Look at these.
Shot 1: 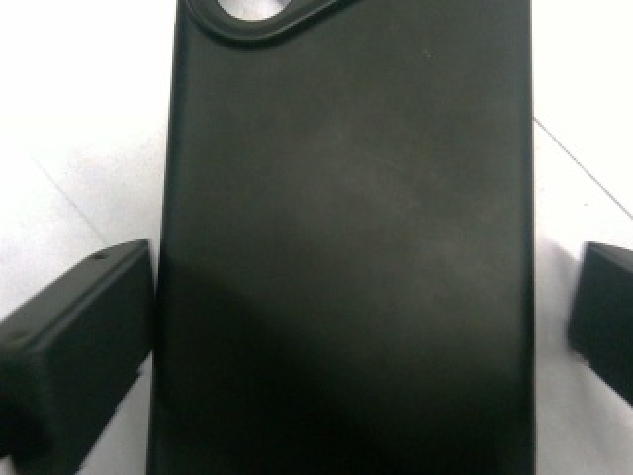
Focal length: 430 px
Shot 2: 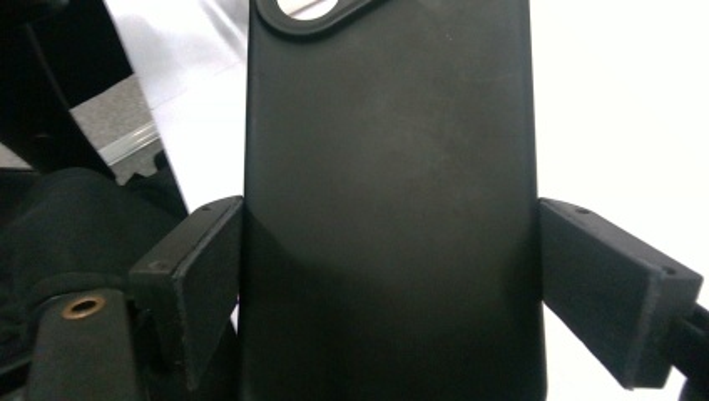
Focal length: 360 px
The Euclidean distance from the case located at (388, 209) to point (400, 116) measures 21 millimeters.
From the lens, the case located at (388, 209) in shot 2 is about 80 millimeters away.
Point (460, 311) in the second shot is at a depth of 78 millimeters.
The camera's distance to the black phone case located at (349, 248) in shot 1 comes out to 80 millimeters.
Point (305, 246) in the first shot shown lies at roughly 80 millimeters from the camera.
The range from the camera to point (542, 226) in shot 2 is 82 millimeters.
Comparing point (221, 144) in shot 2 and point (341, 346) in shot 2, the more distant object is point (221, 144) in shot 2.
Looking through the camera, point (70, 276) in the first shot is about 71 millimeters away.
